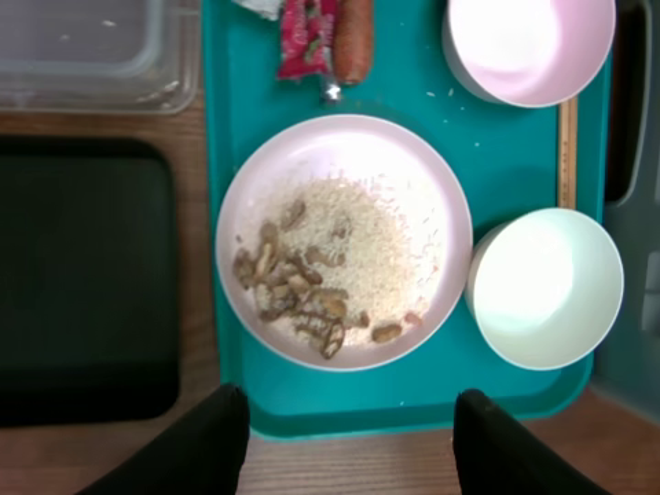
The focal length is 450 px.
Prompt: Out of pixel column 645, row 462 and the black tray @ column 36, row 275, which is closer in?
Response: The black tray @ column 36, row 275 is closer to the camera.

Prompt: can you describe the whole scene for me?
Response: it's a top-down view of a wooden table with a teal tray in the middle, and on the tray are a pale round dish of small grains and brown pieces, a pinkish bowl, a white bowl and a shiny red wrapper. a black tray and a clear plastic container sit off to the left, and something grey is partly visible on the right. two dark gripper fingers poke in from the bottom.

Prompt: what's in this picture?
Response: a teal tray on a wooden table holds a bowl of grains and brown bits, two empty cups or bowls and a few other items, with more containers around it.

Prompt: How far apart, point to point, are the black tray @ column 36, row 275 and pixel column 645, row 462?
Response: I'd say 53.9 cm.

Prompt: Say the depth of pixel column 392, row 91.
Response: Roughly 33.2 cm from the viewpoint.

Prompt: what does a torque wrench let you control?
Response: how tightly a bolt is turned

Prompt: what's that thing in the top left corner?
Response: it's a clear plastic container.

